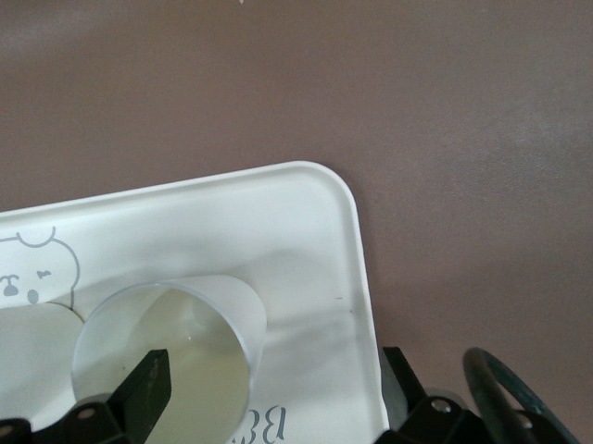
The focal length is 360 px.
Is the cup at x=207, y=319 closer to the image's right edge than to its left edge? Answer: no
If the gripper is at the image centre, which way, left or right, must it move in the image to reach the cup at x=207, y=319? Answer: left
